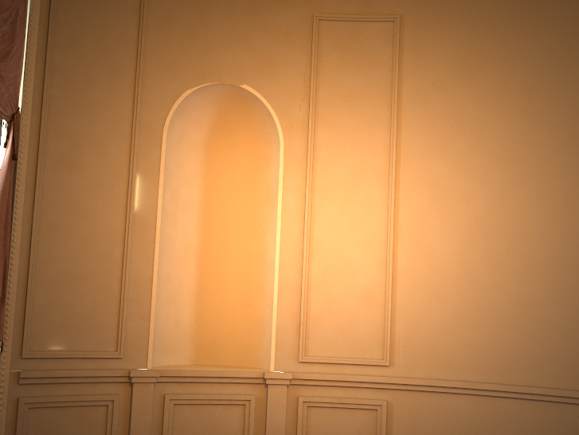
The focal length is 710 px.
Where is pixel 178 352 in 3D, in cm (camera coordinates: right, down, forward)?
(-90, 109, 573)

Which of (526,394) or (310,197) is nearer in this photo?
(526,394)

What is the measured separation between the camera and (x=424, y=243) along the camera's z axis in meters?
5.49

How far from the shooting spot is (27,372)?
4832 mm

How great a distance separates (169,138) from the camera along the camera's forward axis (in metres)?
5.69

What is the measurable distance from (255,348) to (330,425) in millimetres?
864

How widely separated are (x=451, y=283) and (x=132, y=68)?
2931mm

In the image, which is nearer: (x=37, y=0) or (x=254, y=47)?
(x=37, y=0)

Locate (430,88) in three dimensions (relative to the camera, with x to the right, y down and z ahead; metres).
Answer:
(1.13, -1.03, 5.64)

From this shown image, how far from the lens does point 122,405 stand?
17.0 feet

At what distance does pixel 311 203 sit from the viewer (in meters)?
5.64

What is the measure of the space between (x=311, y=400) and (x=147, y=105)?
8.49ft

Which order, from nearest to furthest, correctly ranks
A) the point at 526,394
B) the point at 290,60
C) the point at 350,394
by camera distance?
the point at 526,394, the point at 350,394, the point at 290,60

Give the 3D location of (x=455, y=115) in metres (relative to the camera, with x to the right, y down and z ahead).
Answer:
(1.31, -0.80, 5.55)

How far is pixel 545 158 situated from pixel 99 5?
139 inches

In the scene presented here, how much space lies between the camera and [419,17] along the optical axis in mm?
5739

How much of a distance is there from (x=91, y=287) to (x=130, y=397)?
2.81ft

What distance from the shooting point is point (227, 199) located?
6018mm

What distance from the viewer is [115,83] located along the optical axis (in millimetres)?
5379

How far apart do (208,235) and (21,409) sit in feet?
6.50

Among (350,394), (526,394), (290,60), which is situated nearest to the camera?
(526,394)

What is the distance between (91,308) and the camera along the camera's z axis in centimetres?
514
